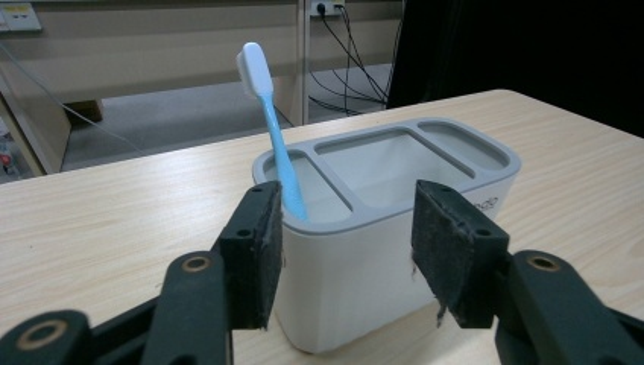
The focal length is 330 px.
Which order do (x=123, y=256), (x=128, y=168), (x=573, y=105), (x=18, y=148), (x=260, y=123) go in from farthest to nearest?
(x=260, y=123)
(x=18, y=148)
(x=573, y=105)
(x=128, y=168)
(x=123, y=256)

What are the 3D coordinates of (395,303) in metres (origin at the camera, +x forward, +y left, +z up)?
(0.204, -0.047, -0.076)

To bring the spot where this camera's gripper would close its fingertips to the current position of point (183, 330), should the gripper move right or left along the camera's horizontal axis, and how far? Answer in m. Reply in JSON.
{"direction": "left", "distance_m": 0.032}

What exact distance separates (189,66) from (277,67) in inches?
14.97

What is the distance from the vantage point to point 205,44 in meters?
1.349

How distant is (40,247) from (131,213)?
0.071 m

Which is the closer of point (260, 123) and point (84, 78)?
point (84, 78)

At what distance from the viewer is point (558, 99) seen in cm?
106.2

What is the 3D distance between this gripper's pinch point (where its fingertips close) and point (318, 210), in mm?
82

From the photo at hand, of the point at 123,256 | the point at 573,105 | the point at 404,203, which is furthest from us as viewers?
the point at 573,105

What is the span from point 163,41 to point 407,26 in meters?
0.962

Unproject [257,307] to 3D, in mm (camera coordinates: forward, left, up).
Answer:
(74, 14, -28)

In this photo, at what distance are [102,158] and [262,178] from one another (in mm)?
1697

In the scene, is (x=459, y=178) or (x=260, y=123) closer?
(x=459, y=178)

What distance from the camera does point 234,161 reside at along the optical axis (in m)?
0.388

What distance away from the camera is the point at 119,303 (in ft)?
0.763

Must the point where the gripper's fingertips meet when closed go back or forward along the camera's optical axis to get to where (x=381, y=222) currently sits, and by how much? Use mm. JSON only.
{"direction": "forward", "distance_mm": 34}

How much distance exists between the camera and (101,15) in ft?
3.840

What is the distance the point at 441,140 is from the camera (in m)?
0.228

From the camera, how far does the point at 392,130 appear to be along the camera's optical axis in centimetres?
22.0

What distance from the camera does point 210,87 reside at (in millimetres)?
2312

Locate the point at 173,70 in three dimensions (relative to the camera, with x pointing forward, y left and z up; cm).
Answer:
(136.5, 61.2, 46.4)

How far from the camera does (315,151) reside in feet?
0.648

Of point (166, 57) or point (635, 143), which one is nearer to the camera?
point (635, 143)

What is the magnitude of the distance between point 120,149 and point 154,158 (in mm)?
1450

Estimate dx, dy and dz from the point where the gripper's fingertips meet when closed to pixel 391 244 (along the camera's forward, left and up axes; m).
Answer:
(0.048, -0.024, -0.024)

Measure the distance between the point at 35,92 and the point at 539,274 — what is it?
1.669 meters
